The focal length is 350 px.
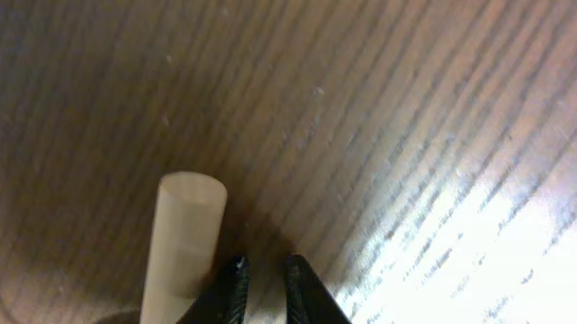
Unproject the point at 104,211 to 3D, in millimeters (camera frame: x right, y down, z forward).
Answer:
(-51, 14, 93)

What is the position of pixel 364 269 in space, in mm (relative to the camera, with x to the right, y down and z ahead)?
(21, 30, 98)

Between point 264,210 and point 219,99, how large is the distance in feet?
0.105

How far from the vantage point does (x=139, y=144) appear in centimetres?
8.9

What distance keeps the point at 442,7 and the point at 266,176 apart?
5.9 centimetres

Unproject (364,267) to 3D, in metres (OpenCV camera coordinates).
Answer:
(0.021, 0.029, 0.098)

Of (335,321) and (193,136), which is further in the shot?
(193,136)

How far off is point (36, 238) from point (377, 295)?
9.9 cm

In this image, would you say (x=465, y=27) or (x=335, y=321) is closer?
(x=335, y=321)

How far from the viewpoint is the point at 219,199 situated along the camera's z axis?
0.293 feet

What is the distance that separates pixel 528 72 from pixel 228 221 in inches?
3.33

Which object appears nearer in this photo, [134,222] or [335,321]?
[335,321]

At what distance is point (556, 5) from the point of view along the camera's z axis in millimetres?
84

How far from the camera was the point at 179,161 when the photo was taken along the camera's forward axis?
90mm

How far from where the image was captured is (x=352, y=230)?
0.095 metres

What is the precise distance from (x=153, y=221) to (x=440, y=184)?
0.078 m

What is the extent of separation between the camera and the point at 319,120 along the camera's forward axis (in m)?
0.089

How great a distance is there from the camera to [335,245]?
0.096 meters

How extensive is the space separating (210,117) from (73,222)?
50mm

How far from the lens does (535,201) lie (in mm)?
95

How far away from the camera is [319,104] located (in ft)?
0.288
